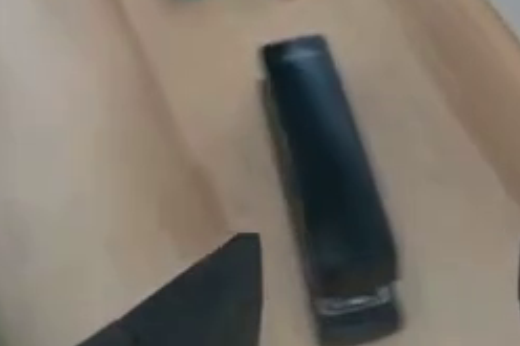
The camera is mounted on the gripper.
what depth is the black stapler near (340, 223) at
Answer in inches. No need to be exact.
9 in

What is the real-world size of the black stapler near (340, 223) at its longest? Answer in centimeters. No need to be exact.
12 cm

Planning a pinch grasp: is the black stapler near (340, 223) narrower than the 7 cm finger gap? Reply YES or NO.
YES

